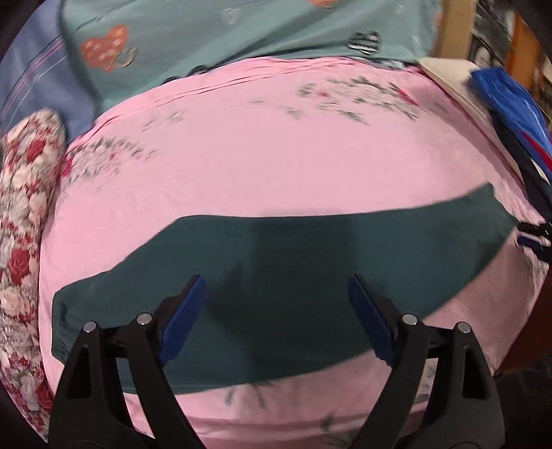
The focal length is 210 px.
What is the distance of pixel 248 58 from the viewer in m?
0.416

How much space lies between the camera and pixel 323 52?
45.6cm

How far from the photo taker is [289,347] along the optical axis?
6.02 inches

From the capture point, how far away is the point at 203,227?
0.686 ft

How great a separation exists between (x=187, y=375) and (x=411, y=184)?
343mm

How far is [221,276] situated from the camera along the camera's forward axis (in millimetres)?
187

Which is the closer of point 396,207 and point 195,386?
point 195,386

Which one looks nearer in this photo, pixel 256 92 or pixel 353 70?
pixel 256 92

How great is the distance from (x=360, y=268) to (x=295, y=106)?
309 millimetres

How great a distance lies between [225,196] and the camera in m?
0.252

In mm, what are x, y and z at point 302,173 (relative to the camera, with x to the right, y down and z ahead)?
(34, -60, 266)

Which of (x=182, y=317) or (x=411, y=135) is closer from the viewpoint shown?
(x=182, y=317)

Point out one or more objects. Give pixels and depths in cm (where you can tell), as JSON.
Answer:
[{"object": "teal printed sheet", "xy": [242, 31]}, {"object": "rose-patterned pillow", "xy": [24, 214]}, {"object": "pants", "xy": [276, 276], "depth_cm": 18.5}, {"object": "pink bedspread", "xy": [258, 166], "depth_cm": 27.6}]

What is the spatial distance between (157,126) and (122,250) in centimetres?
26.3

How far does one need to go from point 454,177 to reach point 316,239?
279mm

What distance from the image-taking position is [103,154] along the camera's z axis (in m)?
0.323

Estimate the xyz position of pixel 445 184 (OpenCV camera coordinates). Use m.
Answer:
(0.264, -0.056, 0.249)

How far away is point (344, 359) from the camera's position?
14.7 centimetres
